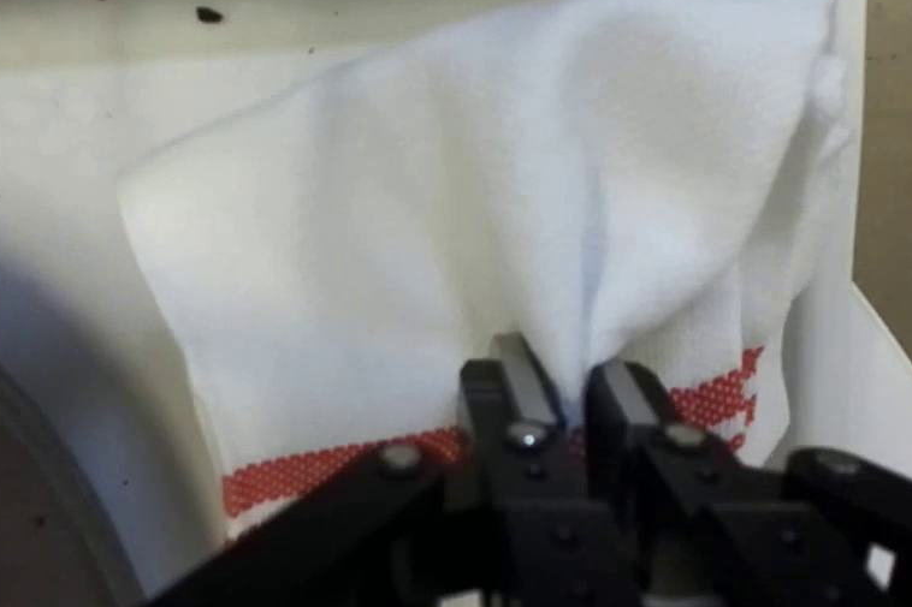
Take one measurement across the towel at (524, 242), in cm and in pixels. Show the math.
Actual size: about 13.0 cm
Opposite edges: (154, 297), (826, 199)
Apparent size = sqrt((826 - 154)^2 + (297 - 199)^2) = 679 px
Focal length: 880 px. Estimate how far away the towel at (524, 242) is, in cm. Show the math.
Distance = focal length * actual size / apparent size = 880 * 13.0 / 679 = 16.8 cm
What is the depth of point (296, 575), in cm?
9.7
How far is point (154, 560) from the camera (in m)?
0.275
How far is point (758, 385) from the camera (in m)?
0.176
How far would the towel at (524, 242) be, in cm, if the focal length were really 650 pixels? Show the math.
Distance = focal length * actual size / apparent size = 650 * 13.0 / 679 = 12.4 cm
